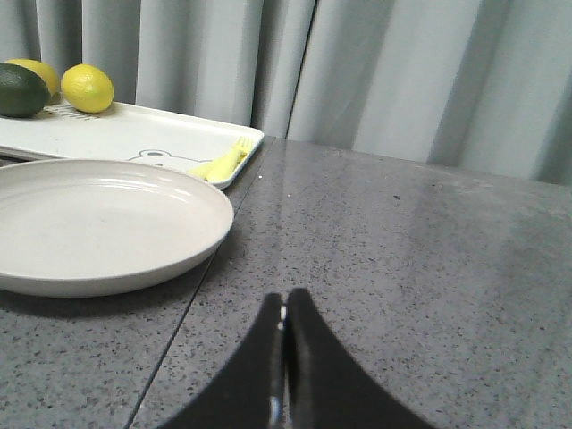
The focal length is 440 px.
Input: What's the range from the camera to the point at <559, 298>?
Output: 13.2 in
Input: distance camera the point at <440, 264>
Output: 14.1 in
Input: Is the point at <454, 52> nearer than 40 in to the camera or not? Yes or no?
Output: yes
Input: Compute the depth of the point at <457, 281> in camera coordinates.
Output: 13.2 in
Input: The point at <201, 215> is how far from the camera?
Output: 14.1 in
